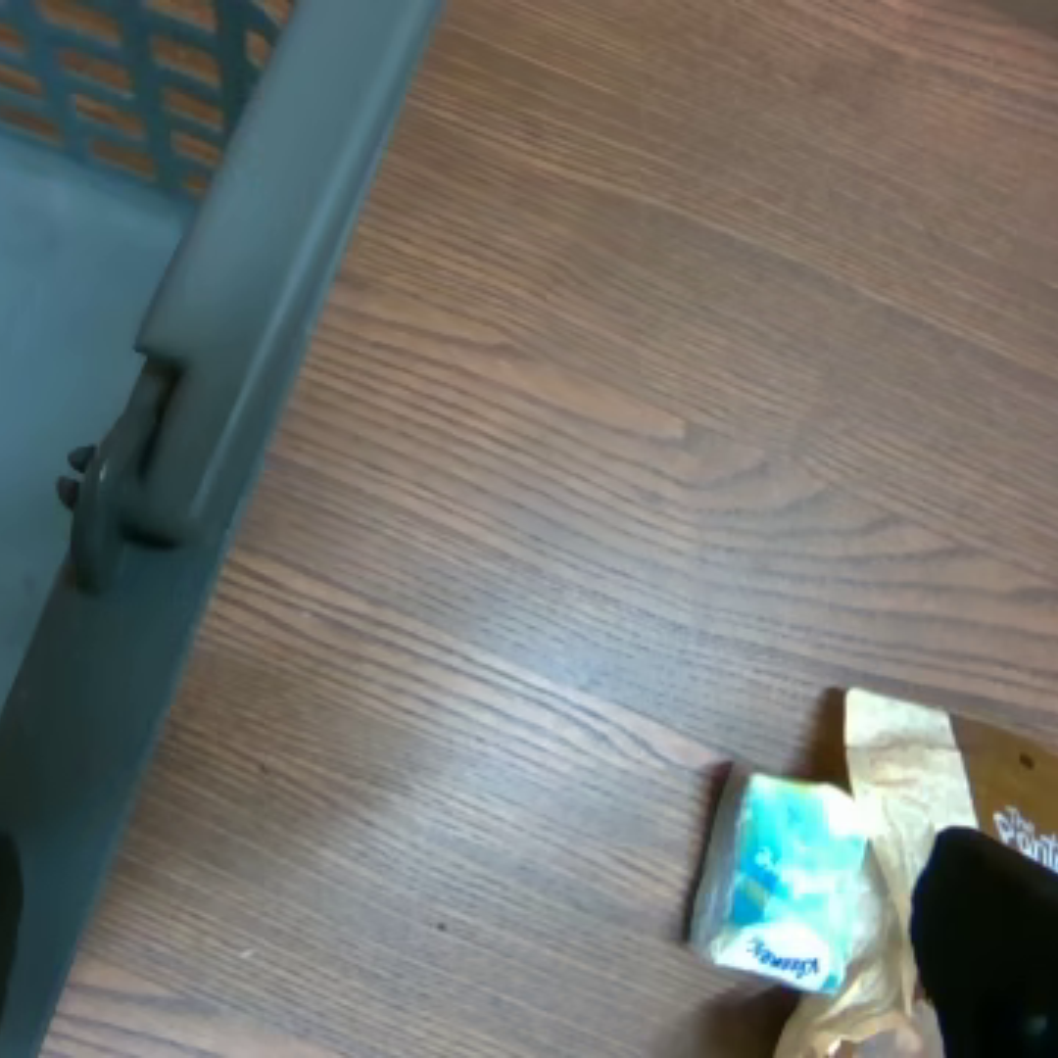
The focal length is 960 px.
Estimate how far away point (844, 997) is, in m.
0.352
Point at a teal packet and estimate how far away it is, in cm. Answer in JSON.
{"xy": [777, 927], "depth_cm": 34.9}
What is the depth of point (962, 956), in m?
0.088
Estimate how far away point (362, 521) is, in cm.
38.4
